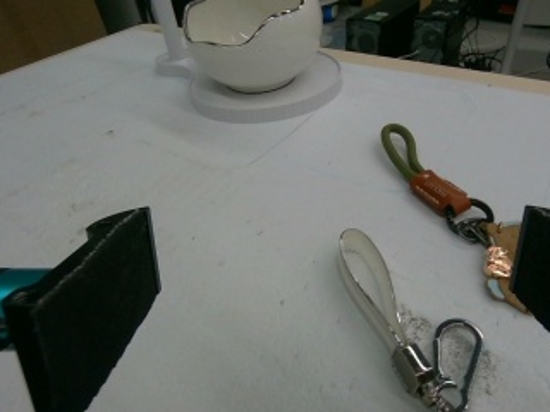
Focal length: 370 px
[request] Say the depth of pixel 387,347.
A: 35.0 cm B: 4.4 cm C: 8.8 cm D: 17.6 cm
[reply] D
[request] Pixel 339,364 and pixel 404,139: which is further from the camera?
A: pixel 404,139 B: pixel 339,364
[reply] A
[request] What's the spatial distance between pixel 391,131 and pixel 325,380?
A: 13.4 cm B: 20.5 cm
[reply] B
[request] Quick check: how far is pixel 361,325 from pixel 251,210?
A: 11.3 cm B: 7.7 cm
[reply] A
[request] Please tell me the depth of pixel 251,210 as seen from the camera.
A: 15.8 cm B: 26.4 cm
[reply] B
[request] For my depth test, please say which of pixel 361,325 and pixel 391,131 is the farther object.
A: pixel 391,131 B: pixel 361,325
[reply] A
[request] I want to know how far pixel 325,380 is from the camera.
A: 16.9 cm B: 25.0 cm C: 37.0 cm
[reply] A
